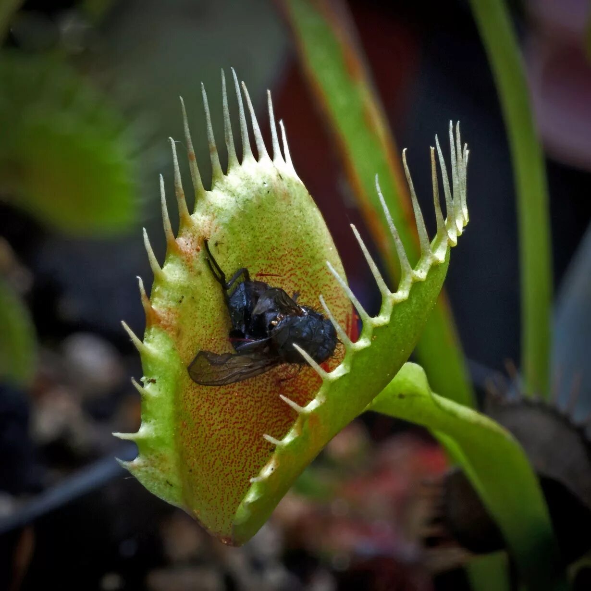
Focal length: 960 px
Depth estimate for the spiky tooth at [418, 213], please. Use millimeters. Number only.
54
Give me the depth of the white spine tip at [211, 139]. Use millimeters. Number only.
58
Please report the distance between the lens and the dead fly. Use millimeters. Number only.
60
